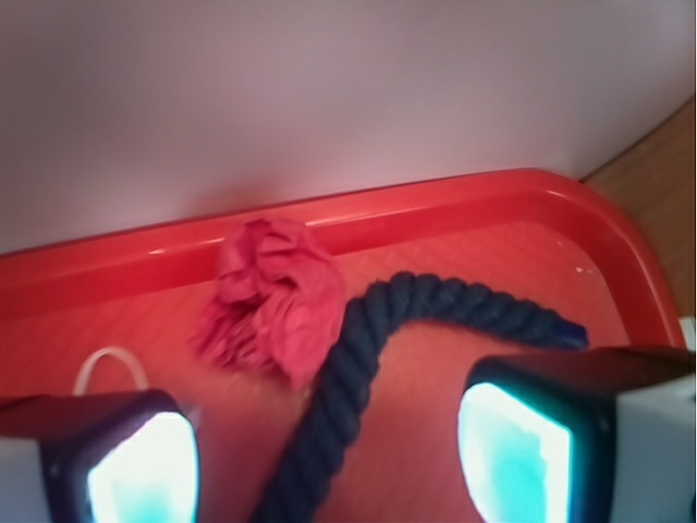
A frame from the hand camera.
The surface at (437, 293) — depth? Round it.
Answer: It's 0.14m away.
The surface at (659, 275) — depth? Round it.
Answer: It's 0.14m away.
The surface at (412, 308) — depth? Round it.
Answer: It's 0.14m away.
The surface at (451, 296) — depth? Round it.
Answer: It's 0.14m away.
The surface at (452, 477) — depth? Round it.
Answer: It's 0.13m away.
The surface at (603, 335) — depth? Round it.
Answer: It's 0.15m away.
